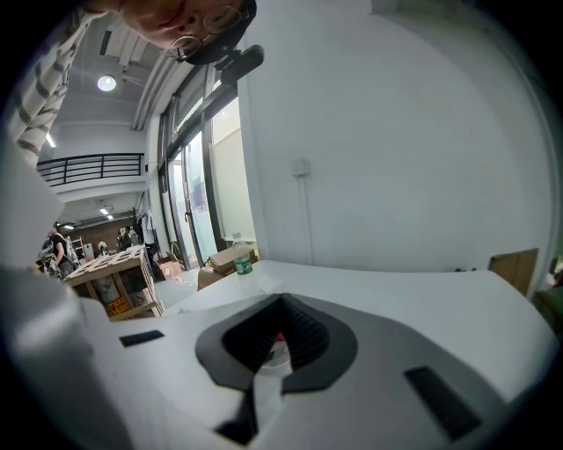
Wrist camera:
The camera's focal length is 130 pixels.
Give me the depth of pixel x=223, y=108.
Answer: approx. 1.28 m
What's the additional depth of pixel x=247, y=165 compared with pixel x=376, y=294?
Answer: approx. 0.46 m
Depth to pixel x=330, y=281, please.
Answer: approx. 0.48 m
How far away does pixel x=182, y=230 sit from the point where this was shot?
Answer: approx. 2.33 m
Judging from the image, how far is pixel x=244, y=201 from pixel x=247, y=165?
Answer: approx. 0.58 m
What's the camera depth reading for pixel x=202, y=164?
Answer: approx. 1.53 m
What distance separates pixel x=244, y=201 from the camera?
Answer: approx. 1.33 m
